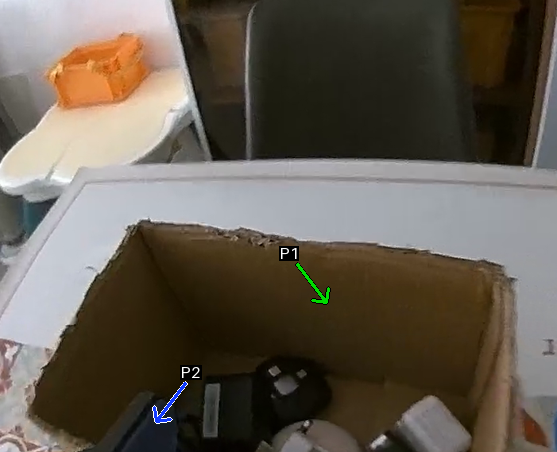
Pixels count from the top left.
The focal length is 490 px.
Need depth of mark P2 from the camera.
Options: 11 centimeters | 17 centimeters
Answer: 11 centimeters
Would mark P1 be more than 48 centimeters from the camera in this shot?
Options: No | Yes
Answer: No
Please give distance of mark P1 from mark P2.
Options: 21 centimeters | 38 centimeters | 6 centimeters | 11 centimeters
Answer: 21 centimeters
